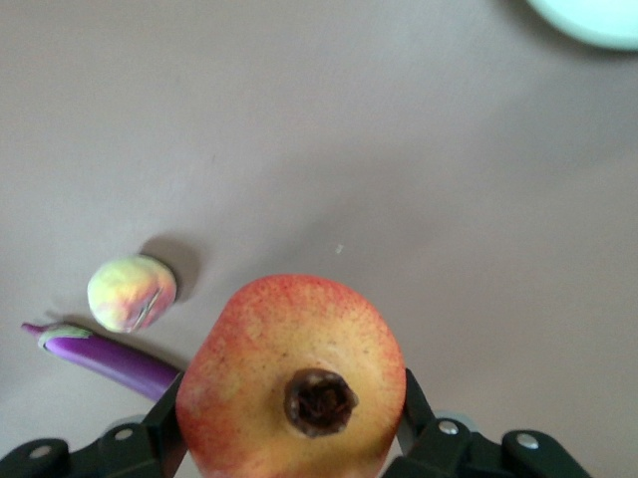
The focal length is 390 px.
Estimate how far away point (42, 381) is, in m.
0.498
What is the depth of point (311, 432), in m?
0.101
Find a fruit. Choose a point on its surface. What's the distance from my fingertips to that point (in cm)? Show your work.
Where the fingertips would meet: at (296, 380), depth ≈ 16.4 cm
Fruit: at (299, 378), depth ≈ 10.4 cm
Forward = object depth − fingertip depth = 10.4 − 16.4 = -6.0 cm
Right of the fingertips ≈ 0.5 cm
Down from the fingertips ≈ -2.2 cm
Straight-line distance = √(forward² + right² + down²) = √((-6.0)² + 0.5² + (-2.2)²) = 6.4 cm
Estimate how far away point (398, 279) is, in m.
0.380
